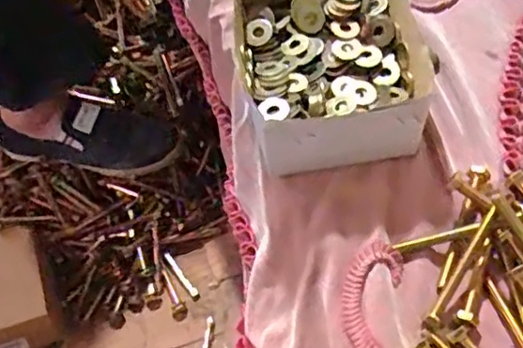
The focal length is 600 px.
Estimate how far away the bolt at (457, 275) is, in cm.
43.5
